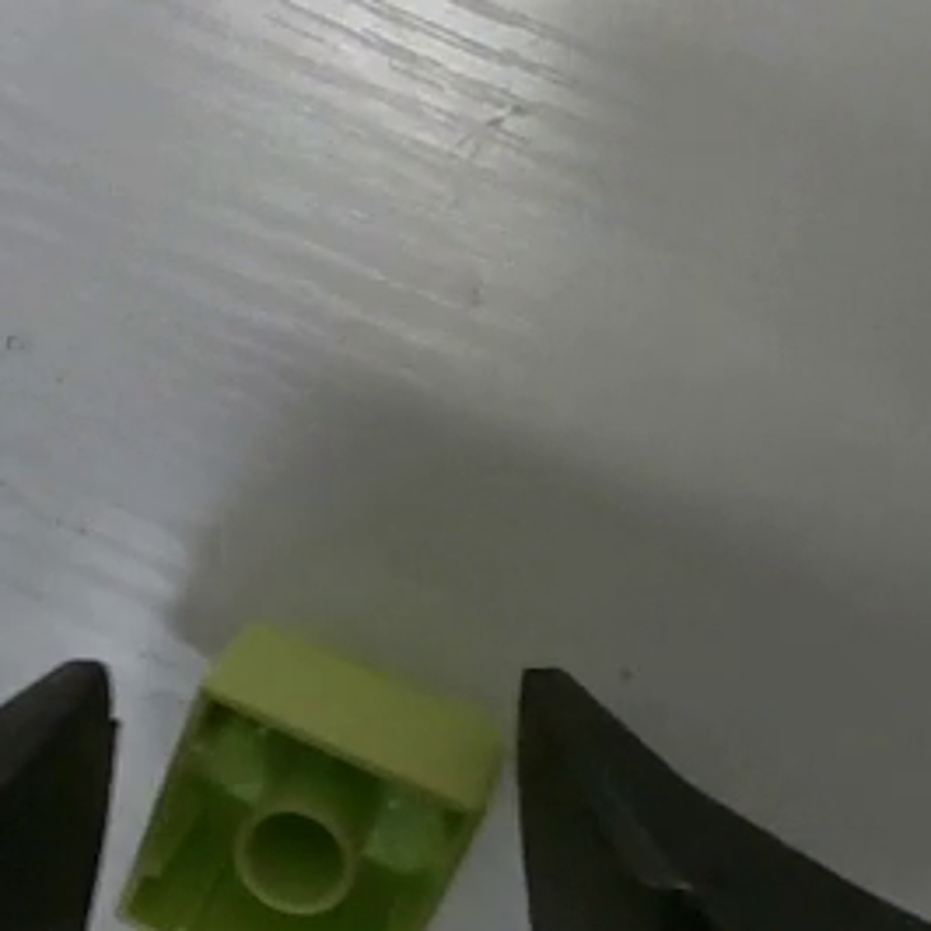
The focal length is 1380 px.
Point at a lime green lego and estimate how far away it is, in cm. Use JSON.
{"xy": [320, 810], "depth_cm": 13.4}
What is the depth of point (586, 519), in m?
0.148
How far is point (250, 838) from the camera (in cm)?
13.4
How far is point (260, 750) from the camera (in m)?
0.141
